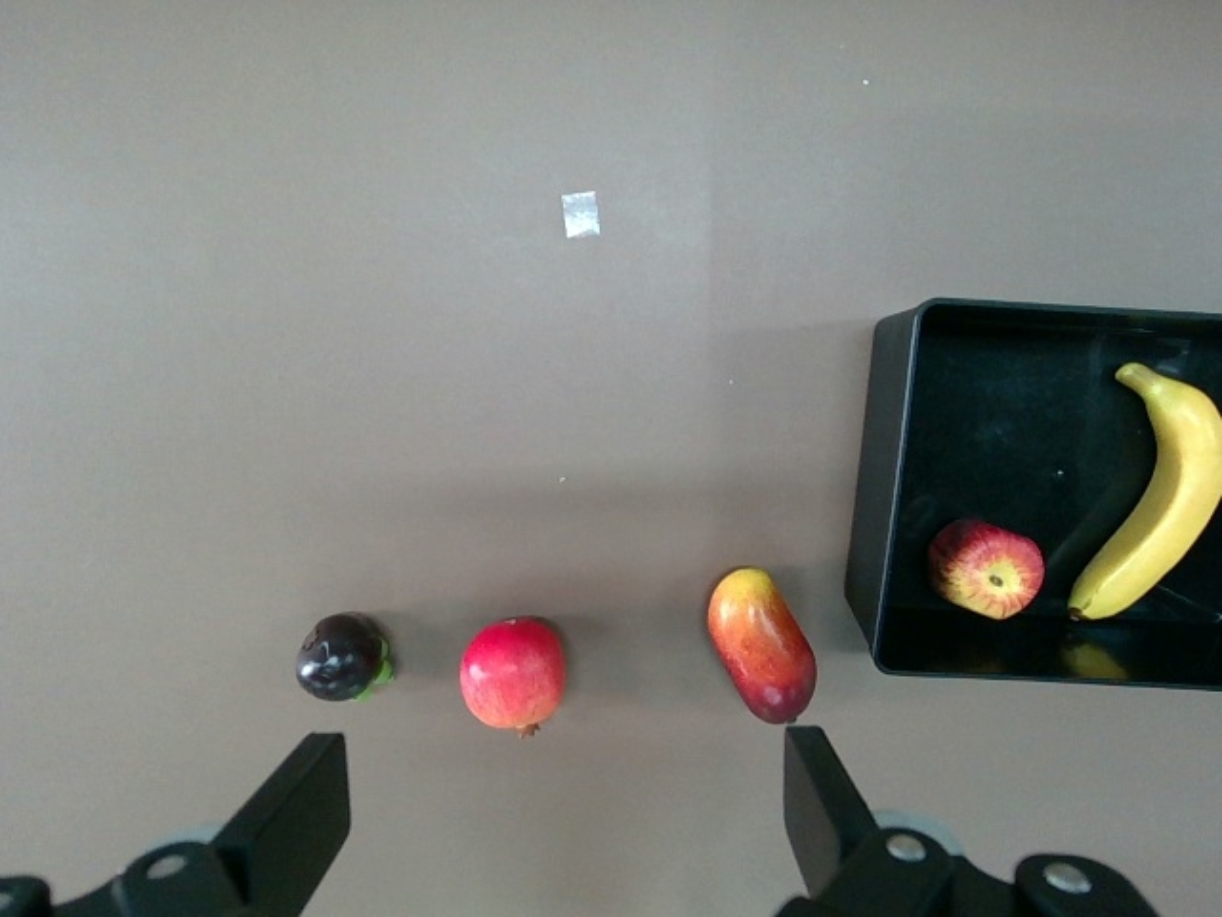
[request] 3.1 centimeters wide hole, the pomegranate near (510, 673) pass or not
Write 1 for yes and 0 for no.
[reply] 0
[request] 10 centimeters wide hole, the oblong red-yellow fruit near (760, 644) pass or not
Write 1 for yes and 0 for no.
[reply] 1
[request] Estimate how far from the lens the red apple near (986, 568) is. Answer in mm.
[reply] It's roughly 505 millimeters from the lens.
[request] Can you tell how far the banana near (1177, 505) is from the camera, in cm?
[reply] 52.3 centimeters, roughly.
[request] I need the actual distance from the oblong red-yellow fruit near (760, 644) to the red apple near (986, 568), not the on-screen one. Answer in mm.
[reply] About 163 millimeters.
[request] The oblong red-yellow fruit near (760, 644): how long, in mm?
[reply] Around 112 millimeters, longest side.
